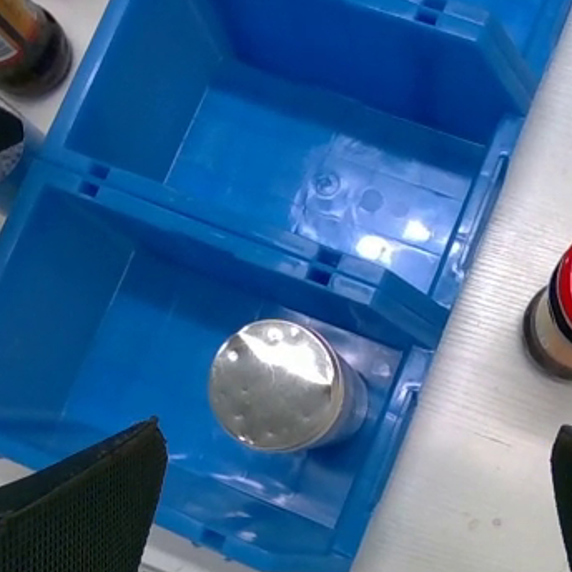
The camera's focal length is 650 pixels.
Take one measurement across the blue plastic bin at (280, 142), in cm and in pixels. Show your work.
True size ≈ 24.0 cm
Edges: (62, 111), (461, 282)
Size in the image = √((461 - 62)² + (282 - 111)²) = 434 px
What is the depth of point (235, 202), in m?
0.452
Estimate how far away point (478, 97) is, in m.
0.387
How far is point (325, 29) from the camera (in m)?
0.381
